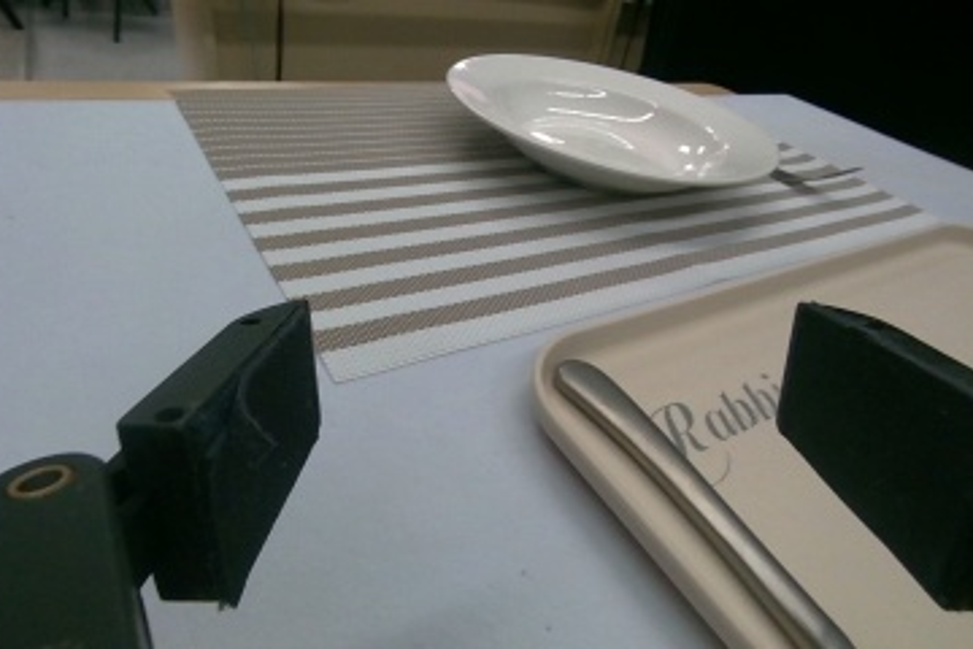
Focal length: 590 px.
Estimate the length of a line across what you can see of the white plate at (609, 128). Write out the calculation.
True size: about 19.0 cm
Edges: (449, 85), (767, 172)
Size in the image = sqrt((767 - 449)^2 + (172 - 85)^2) = 330 px
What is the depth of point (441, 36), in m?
1.592
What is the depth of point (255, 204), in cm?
27.1
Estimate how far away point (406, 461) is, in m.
0.171
